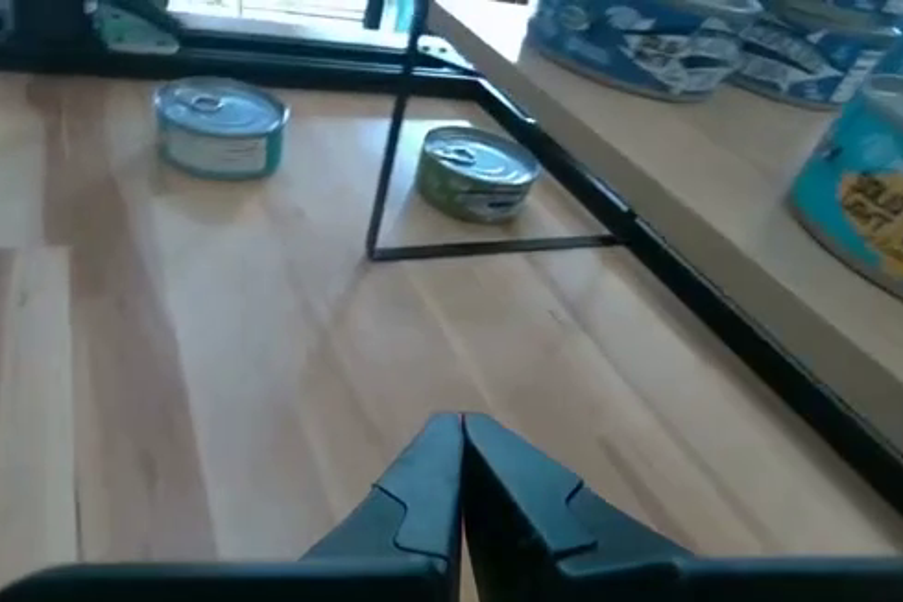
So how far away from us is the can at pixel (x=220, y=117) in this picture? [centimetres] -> 38.8 centimetres
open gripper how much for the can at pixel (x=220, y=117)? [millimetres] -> 77 millimetres
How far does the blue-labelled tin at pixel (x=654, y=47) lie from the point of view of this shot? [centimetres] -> 20.8 centimetres
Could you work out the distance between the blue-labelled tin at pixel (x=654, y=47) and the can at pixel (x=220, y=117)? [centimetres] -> 27.9 centimetres
